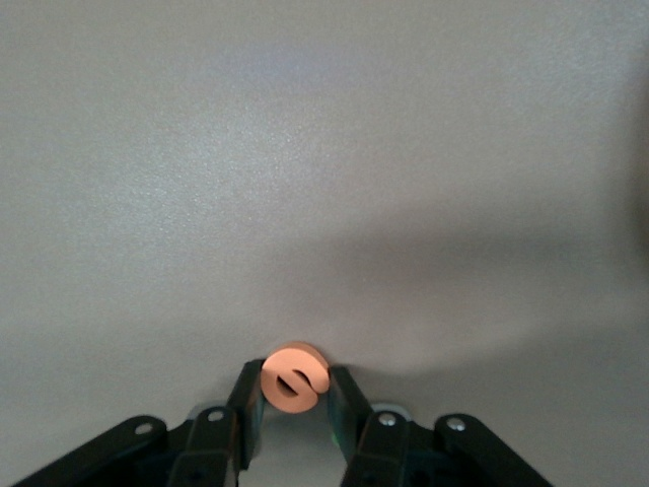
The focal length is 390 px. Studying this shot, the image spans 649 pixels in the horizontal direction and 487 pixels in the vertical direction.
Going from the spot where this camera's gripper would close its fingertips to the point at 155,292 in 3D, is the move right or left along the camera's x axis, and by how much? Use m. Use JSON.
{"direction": "left", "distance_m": 0.059}

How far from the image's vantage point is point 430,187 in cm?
14.6

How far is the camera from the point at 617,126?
0.451 ft

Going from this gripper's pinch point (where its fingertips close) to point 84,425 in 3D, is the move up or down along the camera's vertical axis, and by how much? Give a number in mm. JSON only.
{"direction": "down", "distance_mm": 18}

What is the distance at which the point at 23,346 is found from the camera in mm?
168

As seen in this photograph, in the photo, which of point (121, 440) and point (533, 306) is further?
point (533, 306)

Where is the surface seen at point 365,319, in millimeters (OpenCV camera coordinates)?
(15, 29, 152)

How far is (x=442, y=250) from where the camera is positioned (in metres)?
0.147

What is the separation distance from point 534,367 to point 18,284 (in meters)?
0.213

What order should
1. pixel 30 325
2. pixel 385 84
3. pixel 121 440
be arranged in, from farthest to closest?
pixel 30 325
pixel 385 84
pixel 121 440

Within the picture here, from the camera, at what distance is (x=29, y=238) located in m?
0.164

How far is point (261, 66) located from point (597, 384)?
0.174 m

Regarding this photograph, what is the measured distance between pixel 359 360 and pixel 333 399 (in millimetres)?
19

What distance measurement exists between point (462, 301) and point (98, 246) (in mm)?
148

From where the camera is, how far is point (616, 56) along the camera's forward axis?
13.6 cm

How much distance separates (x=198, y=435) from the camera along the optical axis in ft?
0.346

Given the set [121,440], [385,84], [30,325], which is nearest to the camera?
[121,440]

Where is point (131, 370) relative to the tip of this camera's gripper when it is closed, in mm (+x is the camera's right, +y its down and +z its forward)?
(-72, -7, 0)

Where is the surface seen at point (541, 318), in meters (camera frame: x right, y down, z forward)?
(0.080, 0.027, 0.145)

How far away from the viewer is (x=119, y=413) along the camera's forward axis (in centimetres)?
16.6

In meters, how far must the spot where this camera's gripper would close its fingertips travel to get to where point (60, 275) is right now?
0.112

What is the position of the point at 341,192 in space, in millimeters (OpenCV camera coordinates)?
(5, -20, 149)

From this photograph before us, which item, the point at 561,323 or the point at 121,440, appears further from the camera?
the point at 561,323

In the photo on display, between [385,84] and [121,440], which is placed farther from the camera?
[385,84]

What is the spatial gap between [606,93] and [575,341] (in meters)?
0.090

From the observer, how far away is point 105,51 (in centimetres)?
15.4

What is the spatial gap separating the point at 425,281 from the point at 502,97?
7.2 centimetres
